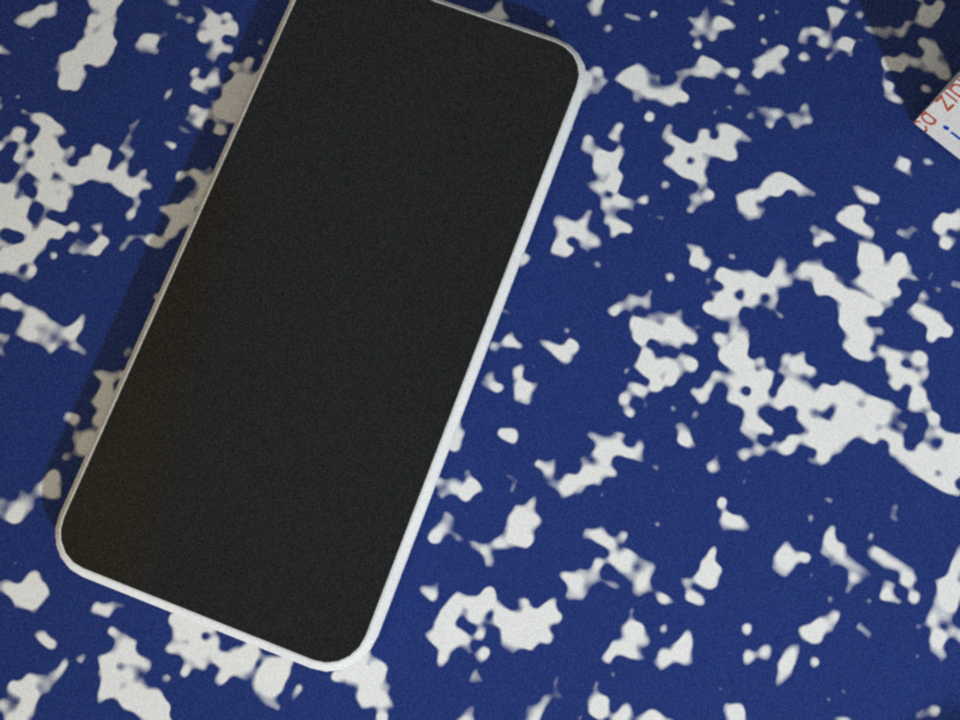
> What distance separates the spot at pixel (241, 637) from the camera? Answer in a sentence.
Looking through the camera, the spot at pixel (241, 637) is about 204mm away.
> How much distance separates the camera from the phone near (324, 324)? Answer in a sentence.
The distance from the camera to the phone near (324, 324) comes out to 215mm.
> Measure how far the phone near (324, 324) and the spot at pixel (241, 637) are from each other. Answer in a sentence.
distance from the phone near (324, 324) to the spot at pixel (241, 637) is roughly 71mm
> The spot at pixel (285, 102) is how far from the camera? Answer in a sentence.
Measured from the camera, the spot at pixel (285, 102) is 225mm away.
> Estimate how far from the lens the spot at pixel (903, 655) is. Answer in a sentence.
The estimated depth of the spot at pixel (903, 655) from the camera is 208mm.
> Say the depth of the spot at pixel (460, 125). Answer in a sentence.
The range from the camera to the spot at pixel (460, 125) is 223mm.
